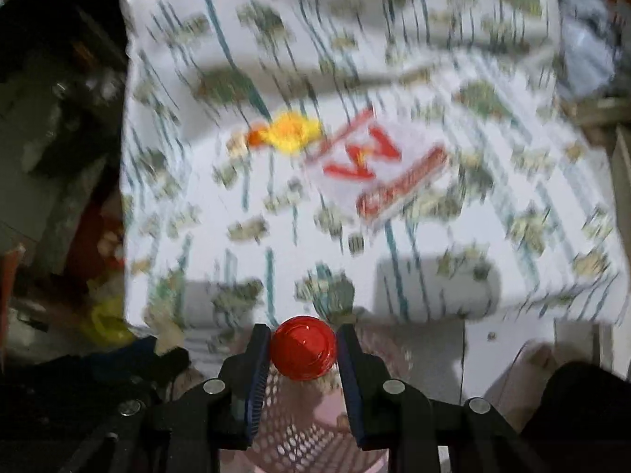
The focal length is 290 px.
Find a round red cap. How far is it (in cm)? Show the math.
Location: (303, 347)
Endpoints: (303, 315), (303, 381)
Span in the image = 381 - 315 = 66 px
Actual span ~ 3.0 cm
Depth = focal length * actual span / span in the image = 290 * 3.0 / 66 = 13.2 cm
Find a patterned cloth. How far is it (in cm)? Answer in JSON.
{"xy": [397, 233], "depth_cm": 22.2}
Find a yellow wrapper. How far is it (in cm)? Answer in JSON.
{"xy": [292, 133], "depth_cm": 30.1}
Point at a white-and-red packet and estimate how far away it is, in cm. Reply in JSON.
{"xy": [379, 168], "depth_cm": 25.0}
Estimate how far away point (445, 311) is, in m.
0.19
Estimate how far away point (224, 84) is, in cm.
28.1
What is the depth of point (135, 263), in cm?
32.4
